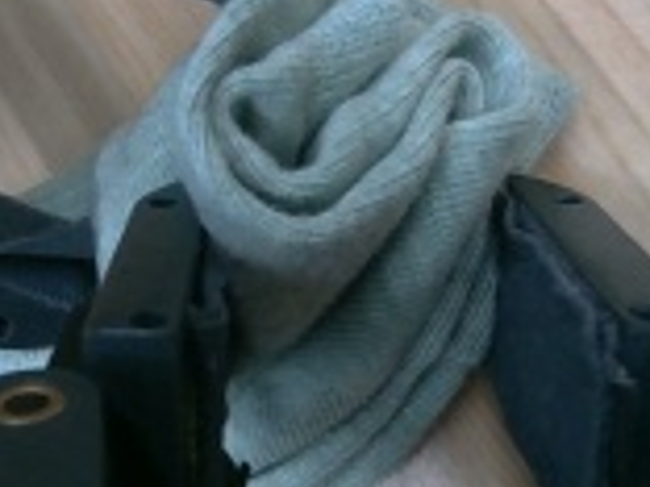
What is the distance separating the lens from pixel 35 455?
0.184 ft

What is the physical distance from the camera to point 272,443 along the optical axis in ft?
0.314

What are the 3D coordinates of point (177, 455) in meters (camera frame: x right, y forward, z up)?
(-0.010, 0.064, -0.015)

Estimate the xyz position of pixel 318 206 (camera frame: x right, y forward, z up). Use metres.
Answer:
(-0.001, 0.079, 0.003)

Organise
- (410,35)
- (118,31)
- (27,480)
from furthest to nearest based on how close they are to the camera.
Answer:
1. (118,31)
2. (410,35)
3. (27,480)

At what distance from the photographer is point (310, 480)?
3.98 inches

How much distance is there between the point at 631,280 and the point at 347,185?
0.98 inches

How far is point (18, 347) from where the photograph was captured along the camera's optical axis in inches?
3.98

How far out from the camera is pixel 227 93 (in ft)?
0.254

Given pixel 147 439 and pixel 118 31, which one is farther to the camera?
pixel 118 31

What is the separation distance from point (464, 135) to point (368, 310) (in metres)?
0.019

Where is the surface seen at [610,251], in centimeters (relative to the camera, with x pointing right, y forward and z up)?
(2.3, 7.4, -0.1)

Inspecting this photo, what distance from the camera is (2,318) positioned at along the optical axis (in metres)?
0.101

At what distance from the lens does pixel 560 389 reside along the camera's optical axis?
0.074 m

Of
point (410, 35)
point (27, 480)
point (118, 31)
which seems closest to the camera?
point (27, 480)

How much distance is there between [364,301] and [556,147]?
0.033 meters

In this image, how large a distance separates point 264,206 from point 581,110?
47 mm

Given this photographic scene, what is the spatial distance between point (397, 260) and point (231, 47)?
0.084 feet

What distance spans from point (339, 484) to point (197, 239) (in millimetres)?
47

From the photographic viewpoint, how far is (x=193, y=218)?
79mm

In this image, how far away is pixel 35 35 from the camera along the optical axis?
13.6cm
